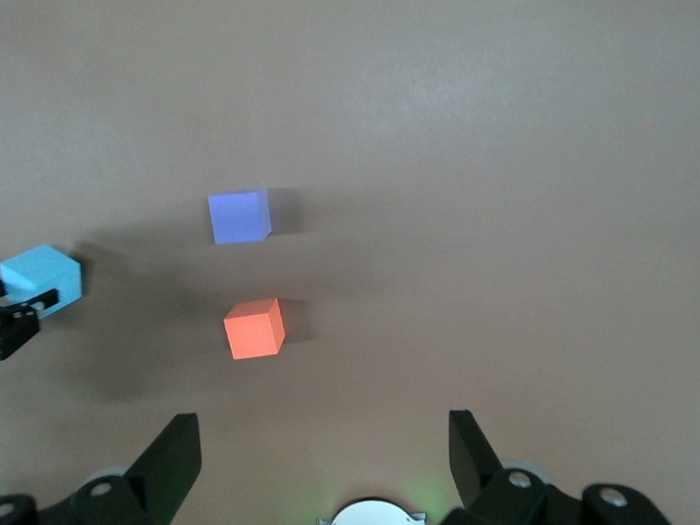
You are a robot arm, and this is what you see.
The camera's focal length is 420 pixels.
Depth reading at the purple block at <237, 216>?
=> 20.5 inches
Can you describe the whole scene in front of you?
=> I'm looking at a plain greyish surface with a purplish-blue block, an orange block and a light-blue block on the left side of my view. A black part reaches in from the left edge by the light-blue block. Along the bottom are two black gripper fingers with a white rounded object between them.
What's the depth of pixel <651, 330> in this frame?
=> 24.1 inches
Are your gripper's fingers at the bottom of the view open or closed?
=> Open.
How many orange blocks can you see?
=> One.
